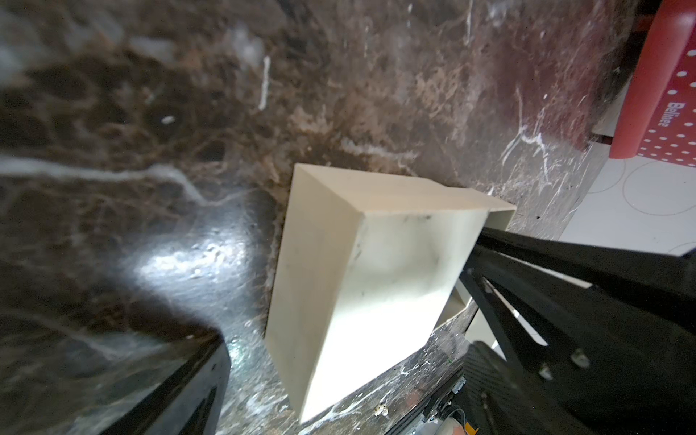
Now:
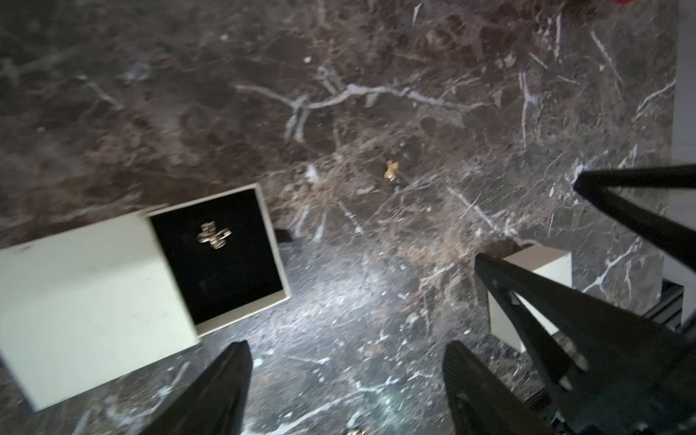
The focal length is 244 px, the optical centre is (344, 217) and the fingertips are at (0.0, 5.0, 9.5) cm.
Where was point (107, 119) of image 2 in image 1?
[453, 47]
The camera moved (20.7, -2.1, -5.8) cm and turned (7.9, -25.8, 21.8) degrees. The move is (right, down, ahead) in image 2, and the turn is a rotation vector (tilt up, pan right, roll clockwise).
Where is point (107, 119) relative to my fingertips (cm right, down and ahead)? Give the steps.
Match in image 1: (453, 47)
Lens distortion: small
Without the rotation = (453, 47) rotated by (-7.9, 25.8, -21.8) degrees = (511, 0)
Shift in x = 511 - 107 = 404 px
Pixels from centre = 511 - 344 = 167 px
Depth = (focal length * move right - pixels from centre * move ahead) / shift = (244 * 20.7 - 167 * (-5.8)) / 404 = (5050.8 - (-968.6)) / 404 = 6019.4 / 404 = 14.9 cm
Right of the camera: about -14.6 cm
Down from the camera: about -5.7 cm
Offset = (right, down, depth) - fingertips = (-14.6, -5.7, 14.9) - (0.0, 5.0, 9.5) = (-14.6, -10.7, 5.4) cm
Between the fingers? no
